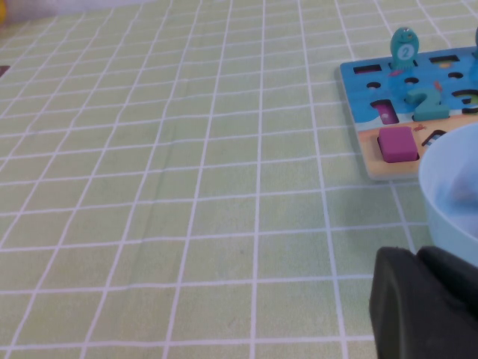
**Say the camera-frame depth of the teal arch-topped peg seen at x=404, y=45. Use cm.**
41.4

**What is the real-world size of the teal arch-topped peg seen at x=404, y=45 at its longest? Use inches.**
1.5

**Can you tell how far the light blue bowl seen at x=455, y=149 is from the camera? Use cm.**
28.8

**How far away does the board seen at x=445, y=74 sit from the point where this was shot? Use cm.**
40.6

